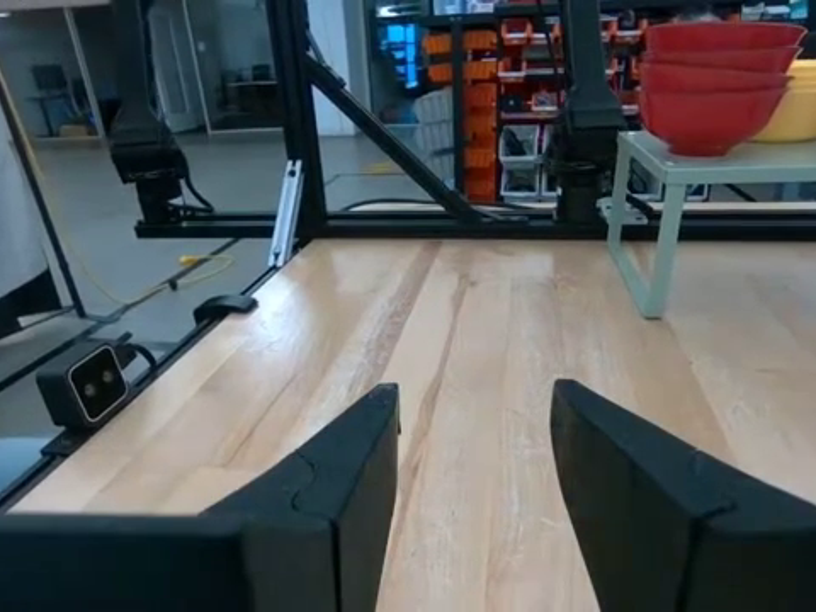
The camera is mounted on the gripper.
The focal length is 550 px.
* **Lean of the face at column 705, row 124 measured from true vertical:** 27 degrees
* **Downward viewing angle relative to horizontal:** 24 degrees
